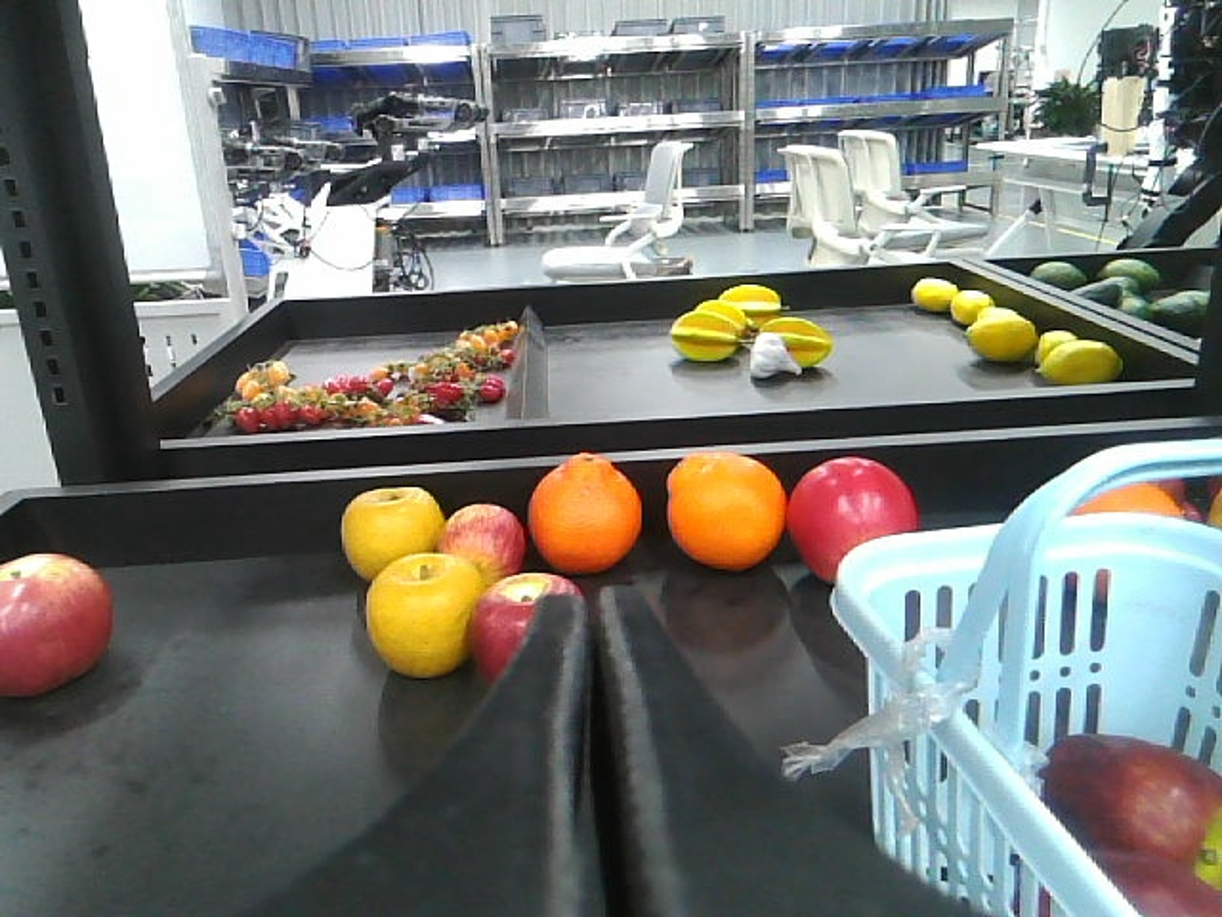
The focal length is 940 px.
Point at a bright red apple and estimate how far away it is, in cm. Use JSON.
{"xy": [58, 616], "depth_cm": 60.4}
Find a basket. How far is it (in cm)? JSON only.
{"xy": [1104, 597], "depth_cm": 48.2}
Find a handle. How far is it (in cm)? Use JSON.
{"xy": [1012, 564], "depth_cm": 30.6}
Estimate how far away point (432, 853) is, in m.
0.065
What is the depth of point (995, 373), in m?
1.220
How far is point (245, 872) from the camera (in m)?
0.470
